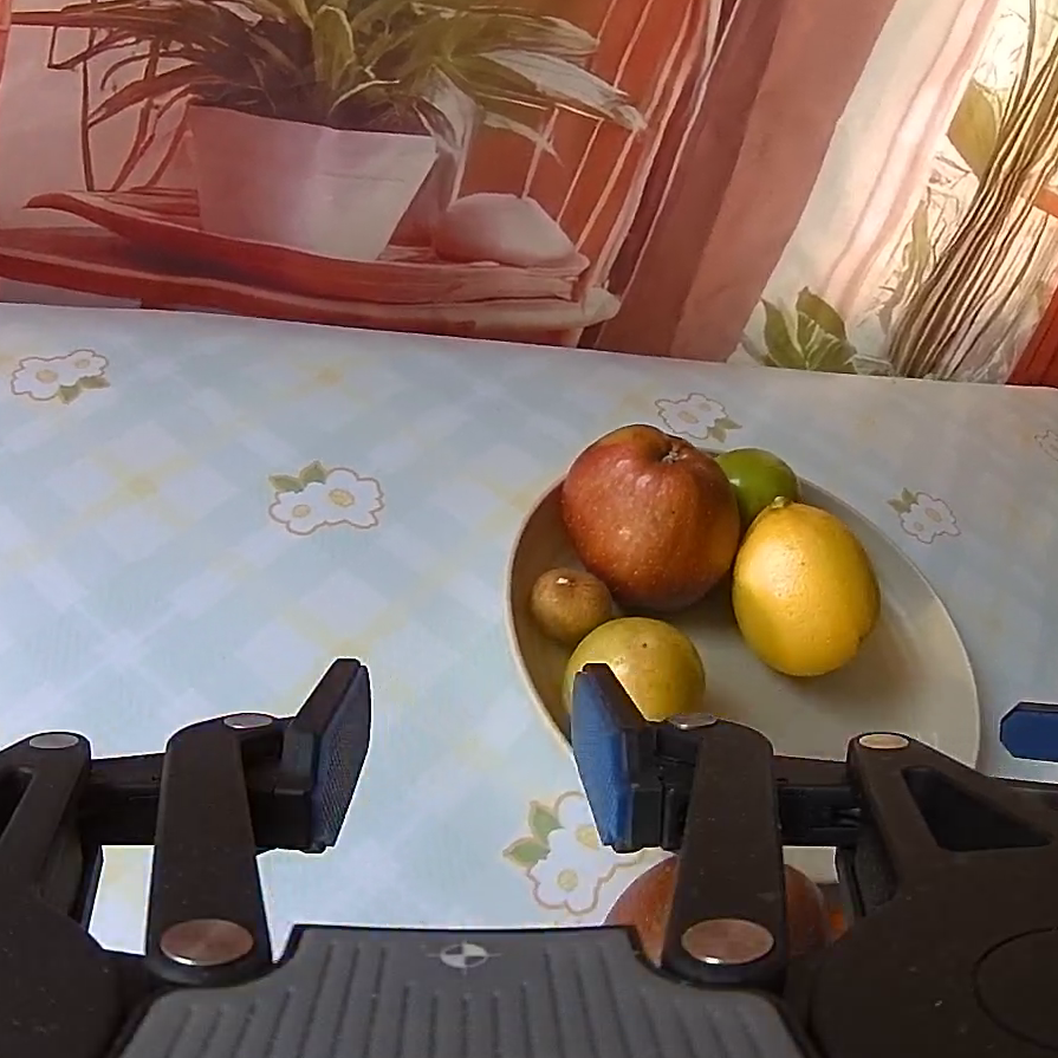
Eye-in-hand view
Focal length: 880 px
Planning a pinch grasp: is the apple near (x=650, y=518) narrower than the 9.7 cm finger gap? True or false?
true
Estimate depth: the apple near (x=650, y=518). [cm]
27.9 cm
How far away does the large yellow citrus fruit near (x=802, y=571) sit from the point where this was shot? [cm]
27.1 cm
